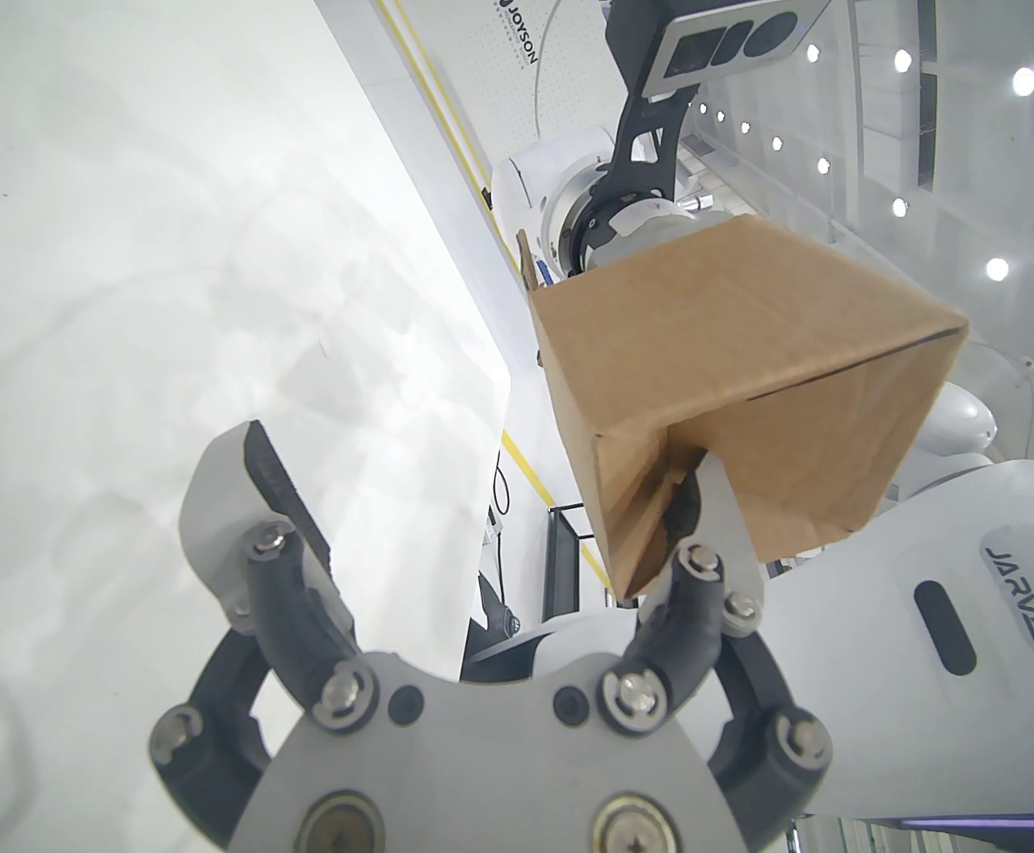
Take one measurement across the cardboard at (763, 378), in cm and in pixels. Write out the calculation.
Actual size ≈ 10.5 cm
Edge pixels: (712, 227), (820, 544)
Size in the image = √((820 - 712)² + (544 - 227)²) = 335 px
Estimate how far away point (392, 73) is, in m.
1.904
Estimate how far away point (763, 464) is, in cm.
10.3
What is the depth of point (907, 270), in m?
3.603
